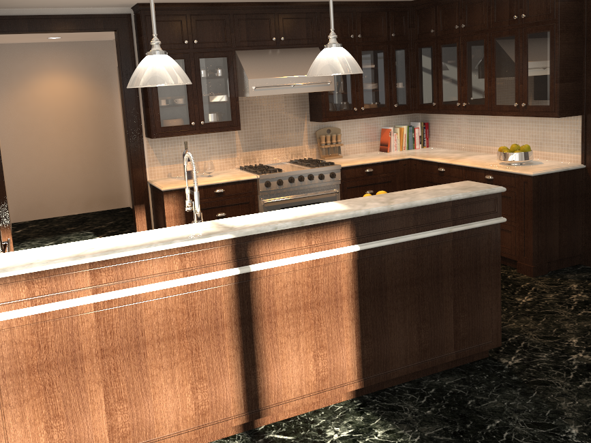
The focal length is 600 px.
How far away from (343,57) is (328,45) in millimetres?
116

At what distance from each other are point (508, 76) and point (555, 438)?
3.52 meters

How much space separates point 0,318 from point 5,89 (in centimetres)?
695

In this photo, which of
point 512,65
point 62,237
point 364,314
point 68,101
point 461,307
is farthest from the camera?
point 68,101

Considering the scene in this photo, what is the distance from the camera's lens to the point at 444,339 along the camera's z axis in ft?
11.9

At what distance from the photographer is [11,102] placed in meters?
8.45

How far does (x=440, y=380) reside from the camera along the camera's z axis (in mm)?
3646

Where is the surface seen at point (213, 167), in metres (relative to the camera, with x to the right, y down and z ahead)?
(-0.81, -0.53, 5.89)

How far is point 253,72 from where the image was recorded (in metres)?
5.70

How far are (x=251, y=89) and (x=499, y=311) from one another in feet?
10.1

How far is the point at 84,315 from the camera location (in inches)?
106

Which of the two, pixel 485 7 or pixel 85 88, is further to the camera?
pixel 85 88

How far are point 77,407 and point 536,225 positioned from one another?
3.98 m

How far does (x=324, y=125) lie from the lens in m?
6.73

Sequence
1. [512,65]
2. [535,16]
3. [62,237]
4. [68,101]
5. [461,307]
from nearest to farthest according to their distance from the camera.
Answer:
[461,307], [535,16], [512,65], [62,237], [68,101]

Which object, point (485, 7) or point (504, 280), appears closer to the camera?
point (504, 280)

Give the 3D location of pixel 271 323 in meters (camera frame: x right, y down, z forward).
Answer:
(-0.12, 0.51, 3.10)

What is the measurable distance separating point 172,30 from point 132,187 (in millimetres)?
1593

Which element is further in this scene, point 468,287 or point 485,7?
point 485,7

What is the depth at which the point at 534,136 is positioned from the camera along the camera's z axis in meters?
5.77

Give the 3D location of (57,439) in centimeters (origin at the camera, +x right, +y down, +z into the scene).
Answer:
(-106, 97, 274)

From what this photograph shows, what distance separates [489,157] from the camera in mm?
6102

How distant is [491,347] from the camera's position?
3.79m
